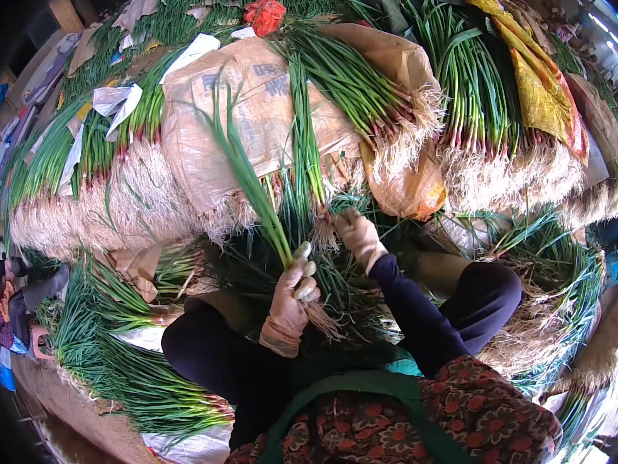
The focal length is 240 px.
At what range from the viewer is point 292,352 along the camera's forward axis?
35.0cm

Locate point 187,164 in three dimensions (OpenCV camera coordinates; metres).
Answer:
(-0.259, -0.142, 0.439)

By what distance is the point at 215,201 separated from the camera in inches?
18.48

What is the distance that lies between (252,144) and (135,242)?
0.48 metres

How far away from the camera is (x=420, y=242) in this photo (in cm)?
68.1

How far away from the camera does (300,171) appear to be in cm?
53.5

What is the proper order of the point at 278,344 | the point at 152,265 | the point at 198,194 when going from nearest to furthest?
the point at 278,344
the point at 198,194
the point at 152,265

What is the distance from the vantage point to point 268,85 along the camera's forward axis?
530 mm

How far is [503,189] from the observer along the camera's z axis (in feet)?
1.35

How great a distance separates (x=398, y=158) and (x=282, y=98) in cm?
32.9

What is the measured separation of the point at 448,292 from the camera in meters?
0.47

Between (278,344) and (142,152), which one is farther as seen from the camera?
(142,152)

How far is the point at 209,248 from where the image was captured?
0.68 metres

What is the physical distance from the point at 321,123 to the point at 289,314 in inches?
17.91

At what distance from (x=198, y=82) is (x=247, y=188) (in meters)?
0.31

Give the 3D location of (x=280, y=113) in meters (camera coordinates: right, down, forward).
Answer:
(-0.074, -0.290, 0.528)

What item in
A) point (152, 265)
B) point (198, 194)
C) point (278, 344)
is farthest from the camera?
point (152, 265)

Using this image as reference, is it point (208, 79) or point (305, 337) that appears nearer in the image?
point (208, 79)

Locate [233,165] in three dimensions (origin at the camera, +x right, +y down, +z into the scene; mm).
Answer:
(-158, -137, 462)

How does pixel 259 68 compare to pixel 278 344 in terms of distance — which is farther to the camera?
pixel 259 68

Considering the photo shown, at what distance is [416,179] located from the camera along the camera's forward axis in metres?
0.51

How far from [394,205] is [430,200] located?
0.317 ft

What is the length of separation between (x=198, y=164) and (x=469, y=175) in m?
0.58
